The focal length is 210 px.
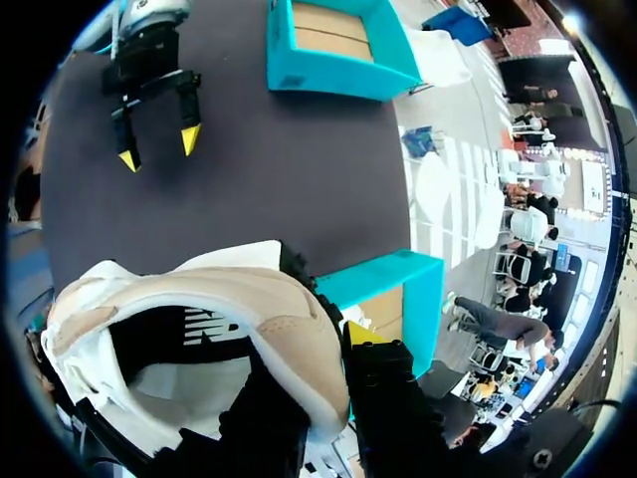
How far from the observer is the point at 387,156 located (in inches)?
18.89

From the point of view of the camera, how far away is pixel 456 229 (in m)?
2.078

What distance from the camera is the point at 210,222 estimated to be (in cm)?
32.6

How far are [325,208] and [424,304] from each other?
0.358 m

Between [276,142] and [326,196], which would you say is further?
[326,196]

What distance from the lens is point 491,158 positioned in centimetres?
252.5

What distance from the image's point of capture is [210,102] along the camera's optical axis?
27.5 centimetres

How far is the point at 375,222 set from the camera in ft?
1.619

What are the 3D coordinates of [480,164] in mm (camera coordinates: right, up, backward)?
(2104, 1143, -2281)

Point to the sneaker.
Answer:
(199, 329)

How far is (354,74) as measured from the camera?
0.978 ft

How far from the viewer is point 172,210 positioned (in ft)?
0.942

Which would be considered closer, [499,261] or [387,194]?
[387,194]

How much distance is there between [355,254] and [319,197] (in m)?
0.155

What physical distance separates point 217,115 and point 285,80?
14.0 centimetres

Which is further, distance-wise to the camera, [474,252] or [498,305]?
[498,305]

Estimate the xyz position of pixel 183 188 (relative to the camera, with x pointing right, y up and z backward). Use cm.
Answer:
(-26.1, 9.9, -29.1)

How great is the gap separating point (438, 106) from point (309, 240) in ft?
7.548
